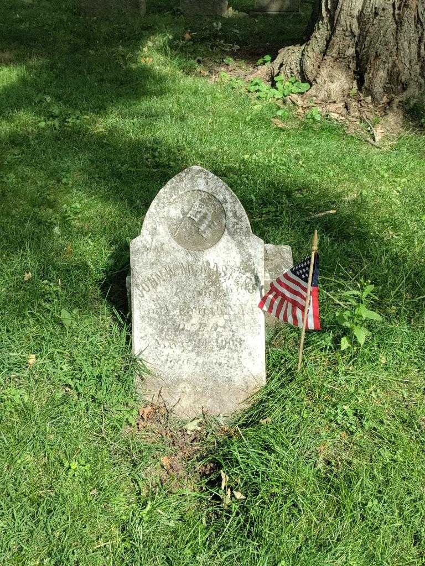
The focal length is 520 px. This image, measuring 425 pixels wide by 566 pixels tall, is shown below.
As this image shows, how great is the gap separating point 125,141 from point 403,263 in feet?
9.90

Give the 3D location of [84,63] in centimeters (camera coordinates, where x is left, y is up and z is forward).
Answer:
(167, 288, 682)

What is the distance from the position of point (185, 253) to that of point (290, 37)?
5818 millimetres

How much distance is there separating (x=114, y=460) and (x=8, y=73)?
18.4 feet

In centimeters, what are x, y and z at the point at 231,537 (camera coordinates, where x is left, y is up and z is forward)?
(-9, -123, 250)

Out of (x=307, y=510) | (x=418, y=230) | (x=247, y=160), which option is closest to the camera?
(x=307, y=510)

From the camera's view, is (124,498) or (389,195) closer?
(124,498)

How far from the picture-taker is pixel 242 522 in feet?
8.26

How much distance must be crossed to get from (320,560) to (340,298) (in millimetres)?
1652

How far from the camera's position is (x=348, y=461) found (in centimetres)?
277

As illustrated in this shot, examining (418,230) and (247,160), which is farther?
(247,160)

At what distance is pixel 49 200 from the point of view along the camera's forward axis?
4.50 metres

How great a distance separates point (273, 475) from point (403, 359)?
116 centimetres

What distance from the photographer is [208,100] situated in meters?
5.96

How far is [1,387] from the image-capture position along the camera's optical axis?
10.1 feet

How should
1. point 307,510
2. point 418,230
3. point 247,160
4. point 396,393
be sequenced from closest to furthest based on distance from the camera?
point 307,510
point 396,393
point 418,230
point 247,160

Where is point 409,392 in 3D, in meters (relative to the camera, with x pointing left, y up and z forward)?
(-1.16, -0.64, 3.06)

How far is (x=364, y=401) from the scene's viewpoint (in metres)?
2.99

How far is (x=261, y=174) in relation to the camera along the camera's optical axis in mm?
4809

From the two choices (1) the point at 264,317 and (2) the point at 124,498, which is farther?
(1) the point at 264,317

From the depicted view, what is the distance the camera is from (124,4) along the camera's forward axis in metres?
8.48

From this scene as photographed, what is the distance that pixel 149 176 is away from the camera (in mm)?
4855

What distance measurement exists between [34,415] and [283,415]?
4.59 ft
